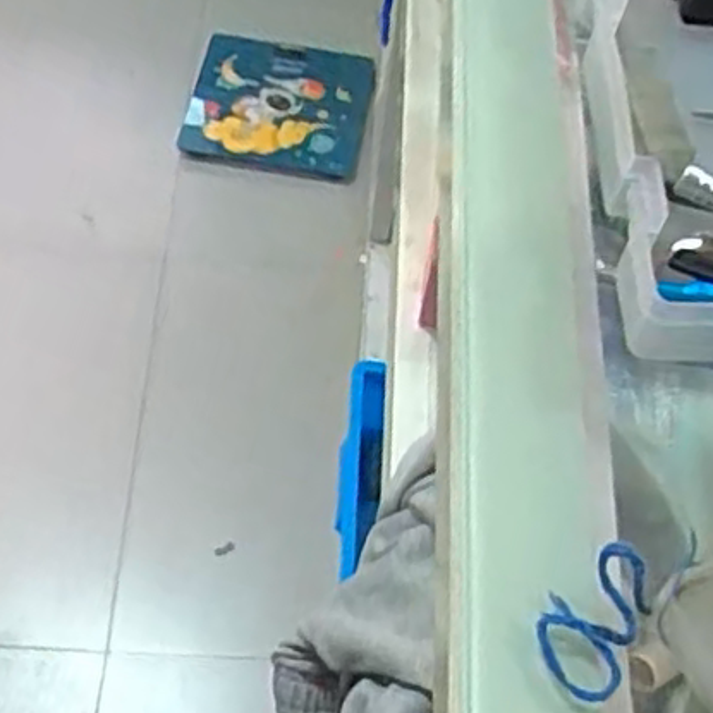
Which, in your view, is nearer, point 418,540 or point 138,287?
point 418,540

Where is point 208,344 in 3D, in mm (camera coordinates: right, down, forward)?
(-254, -20, 1829)

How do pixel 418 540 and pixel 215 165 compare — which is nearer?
pixel 418 540

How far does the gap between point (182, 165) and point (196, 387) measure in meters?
0.395

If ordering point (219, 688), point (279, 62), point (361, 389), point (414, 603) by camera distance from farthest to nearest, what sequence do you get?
point (279, 62) > point (219, 688) > point (361, 389) > point (414, 603)

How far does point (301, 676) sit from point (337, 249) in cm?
103.1

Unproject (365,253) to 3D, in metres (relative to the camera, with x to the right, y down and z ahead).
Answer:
(0.012, -0.150, 1.566)

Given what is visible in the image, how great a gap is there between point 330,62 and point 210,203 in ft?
0.979

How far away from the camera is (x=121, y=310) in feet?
6.110

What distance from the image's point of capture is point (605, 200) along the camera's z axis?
45.7 cm

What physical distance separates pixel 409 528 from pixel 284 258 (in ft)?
3.643

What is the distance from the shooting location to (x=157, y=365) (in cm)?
187.4

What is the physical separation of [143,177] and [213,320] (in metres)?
0.262

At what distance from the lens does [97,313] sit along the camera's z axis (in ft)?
6.170

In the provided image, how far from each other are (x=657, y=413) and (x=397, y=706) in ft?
1.037

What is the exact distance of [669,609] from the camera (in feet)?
1.169

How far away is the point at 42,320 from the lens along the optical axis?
6.253ft

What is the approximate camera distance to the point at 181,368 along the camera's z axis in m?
1.860

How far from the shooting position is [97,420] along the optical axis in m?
1.922

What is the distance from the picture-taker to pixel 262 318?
1772mm

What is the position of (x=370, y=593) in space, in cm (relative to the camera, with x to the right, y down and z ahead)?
(0.8, 14.4, 64.0)

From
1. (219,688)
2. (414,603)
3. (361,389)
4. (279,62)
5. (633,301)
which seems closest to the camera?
(633,301)

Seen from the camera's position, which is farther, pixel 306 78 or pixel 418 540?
pixel 306 78
